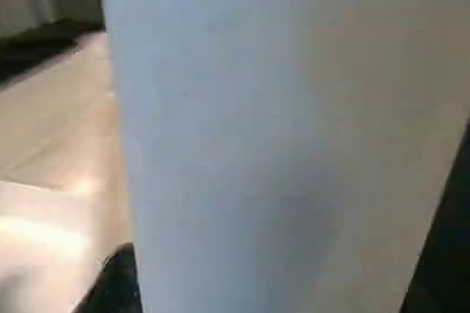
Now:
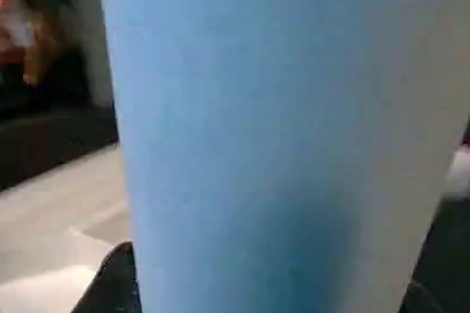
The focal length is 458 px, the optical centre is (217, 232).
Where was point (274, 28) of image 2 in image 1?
out of view
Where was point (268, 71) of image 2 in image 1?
out of view
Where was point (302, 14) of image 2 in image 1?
out of view
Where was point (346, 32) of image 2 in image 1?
out of view
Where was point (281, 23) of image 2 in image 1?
out of view
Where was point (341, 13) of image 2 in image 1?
out of view
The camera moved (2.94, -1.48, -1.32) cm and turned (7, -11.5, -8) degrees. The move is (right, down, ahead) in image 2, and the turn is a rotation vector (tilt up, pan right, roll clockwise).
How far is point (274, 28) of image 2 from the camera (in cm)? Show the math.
Same point in image 1: out of view, so can't triangulate
Depth: about 3.9 cm
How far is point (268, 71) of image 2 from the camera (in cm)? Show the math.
Same point in image 1: out of view, so can't triangulate
Depth: about 4.2 cm
